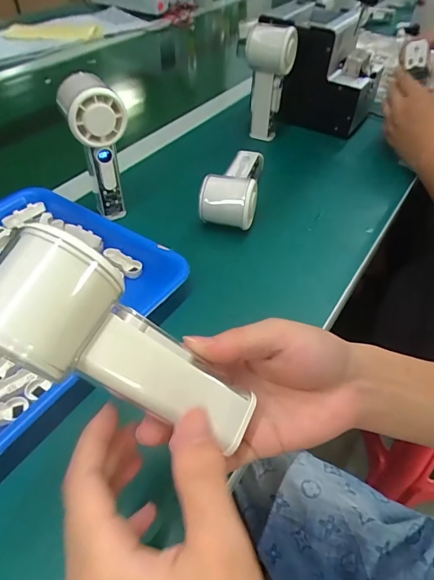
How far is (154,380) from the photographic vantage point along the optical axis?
0.677 feet

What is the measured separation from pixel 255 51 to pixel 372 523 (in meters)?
0.580

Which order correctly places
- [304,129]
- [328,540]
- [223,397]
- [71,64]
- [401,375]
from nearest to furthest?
[223,397] < [401,375] < [328,540] < [304,129] < [71,64]

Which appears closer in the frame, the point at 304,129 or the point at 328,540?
the point at 328,540

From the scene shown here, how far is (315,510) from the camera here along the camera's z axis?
1.331ft

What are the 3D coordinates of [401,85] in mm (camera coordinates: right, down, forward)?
(258, -286, 563)

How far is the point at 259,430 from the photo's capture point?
24.4cm

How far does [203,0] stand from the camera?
130.9cm

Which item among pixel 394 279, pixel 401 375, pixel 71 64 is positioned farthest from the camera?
pixel 71 64

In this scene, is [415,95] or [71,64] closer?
[415,95]

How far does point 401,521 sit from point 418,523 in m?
0.016

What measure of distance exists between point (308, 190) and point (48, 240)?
42.5cm

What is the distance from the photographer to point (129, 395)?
203 millimetres

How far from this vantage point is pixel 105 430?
0.202 m

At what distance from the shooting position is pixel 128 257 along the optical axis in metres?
0.431

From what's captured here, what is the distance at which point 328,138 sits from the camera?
643 millimetres

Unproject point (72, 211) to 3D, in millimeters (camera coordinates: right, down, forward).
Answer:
(-167, -91, 465)

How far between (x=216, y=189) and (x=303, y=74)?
0.290 m

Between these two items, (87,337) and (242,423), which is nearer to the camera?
(87,337)

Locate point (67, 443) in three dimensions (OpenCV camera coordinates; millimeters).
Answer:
(-116, 118, 310)

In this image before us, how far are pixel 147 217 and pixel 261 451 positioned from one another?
1.114 ft

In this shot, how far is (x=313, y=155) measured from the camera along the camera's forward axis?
606 mm

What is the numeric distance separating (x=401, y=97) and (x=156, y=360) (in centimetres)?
54.9
